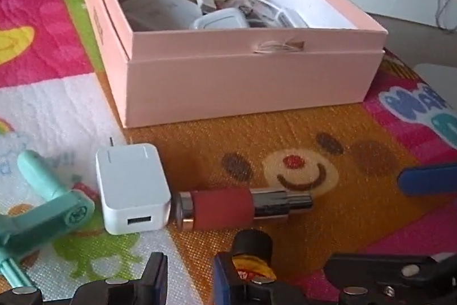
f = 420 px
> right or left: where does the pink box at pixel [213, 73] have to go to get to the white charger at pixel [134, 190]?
Left
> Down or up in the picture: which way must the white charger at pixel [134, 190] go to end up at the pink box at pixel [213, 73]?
Up
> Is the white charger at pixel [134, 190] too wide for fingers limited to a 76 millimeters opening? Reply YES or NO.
NO
